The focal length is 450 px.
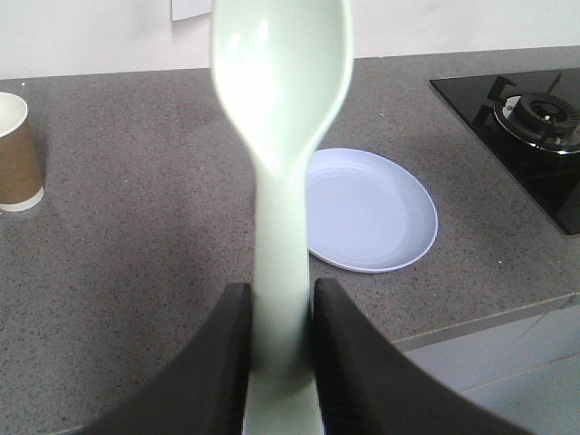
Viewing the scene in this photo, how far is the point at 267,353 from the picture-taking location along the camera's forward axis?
81 millimetres

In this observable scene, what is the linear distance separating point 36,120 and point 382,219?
54.1cm

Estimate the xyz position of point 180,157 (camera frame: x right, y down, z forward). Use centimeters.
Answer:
(-14.8, -6.1, 67.2)

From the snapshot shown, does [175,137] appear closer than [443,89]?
Yes

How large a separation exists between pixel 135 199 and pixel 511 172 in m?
0.584

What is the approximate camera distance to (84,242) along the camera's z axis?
1.802 feet

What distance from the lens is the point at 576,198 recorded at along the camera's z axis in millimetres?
697

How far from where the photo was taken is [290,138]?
0.126 metres

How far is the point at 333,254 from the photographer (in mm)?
568

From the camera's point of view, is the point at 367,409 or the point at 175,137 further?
the point at 175,137

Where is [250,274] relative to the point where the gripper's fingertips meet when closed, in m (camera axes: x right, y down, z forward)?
(-0.035, 0.064, 0.425)

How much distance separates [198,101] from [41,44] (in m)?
0.263

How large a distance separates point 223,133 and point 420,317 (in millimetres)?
402

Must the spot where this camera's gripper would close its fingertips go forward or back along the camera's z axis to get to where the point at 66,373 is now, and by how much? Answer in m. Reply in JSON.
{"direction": "forward", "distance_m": 0.324}

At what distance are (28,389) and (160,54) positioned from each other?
57.3 centimetres

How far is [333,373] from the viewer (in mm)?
75

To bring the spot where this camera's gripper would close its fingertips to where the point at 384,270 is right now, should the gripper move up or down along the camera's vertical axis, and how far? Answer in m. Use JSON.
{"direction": "down", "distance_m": 0.057}

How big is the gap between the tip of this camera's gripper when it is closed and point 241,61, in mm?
72

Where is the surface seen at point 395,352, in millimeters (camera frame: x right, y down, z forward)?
(19, 26, 75)

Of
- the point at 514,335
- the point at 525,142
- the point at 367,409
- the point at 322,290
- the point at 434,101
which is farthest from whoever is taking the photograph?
the point at 434,101

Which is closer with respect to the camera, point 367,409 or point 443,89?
point 367,409

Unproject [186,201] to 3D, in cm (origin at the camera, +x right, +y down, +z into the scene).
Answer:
(-12.8, 0.6, 61.3)

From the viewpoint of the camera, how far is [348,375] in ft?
0.242

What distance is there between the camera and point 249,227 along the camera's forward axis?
58.9cm

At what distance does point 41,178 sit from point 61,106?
0.621 ft

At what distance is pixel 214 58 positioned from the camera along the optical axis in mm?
130

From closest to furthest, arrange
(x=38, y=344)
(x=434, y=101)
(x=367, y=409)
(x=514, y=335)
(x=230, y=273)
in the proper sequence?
1. (x=367, y=409)
2. (x=38, y=344)
3. (x=230, y=273)
4. (x=514, y=335)
5. (x=434, y=101)
